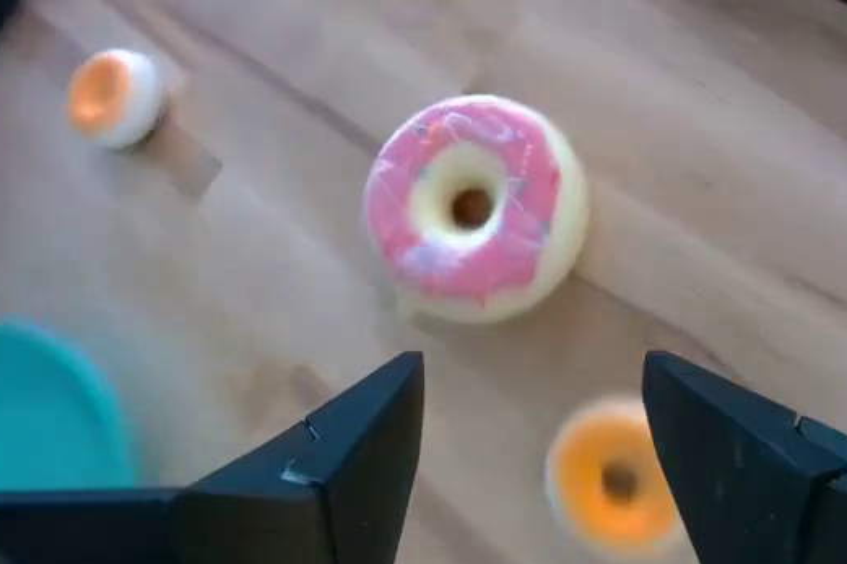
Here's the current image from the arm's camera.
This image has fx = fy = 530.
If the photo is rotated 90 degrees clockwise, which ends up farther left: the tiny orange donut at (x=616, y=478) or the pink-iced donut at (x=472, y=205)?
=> the tiny orange donut
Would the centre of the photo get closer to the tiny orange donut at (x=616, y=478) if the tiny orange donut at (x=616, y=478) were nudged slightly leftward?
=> yes
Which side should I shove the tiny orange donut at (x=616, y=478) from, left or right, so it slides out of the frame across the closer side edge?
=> left
